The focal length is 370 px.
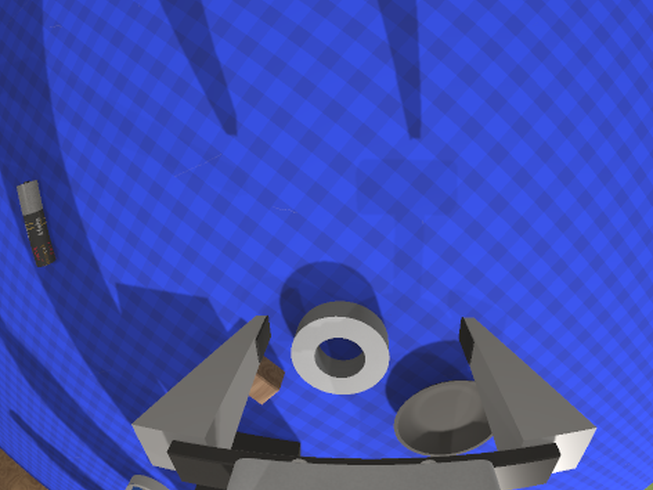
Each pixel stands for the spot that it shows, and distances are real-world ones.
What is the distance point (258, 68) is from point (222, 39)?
2.9 cm

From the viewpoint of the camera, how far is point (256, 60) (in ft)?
0.620

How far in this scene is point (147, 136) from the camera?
21.1 cm

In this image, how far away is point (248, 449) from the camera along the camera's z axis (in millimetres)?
272

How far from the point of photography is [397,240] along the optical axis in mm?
214

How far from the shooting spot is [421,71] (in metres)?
0.180

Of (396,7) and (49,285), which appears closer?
(396,7)

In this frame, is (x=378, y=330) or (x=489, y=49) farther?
(x=378, y=330)

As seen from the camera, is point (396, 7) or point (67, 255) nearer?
point (396, 7)

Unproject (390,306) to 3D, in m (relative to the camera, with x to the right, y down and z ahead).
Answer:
(0.040, 0.039, 0.230)

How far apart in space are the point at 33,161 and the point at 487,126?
321 mm

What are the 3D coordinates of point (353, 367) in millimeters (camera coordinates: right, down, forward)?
(17, 81, 237)

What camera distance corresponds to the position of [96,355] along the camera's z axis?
0.283 m

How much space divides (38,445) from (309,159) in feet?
1.855

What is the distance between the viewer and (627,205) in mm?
186

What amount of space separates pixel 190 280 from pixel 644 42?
0.337 metres

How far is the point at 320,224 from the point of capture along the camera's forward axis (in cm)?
21.7
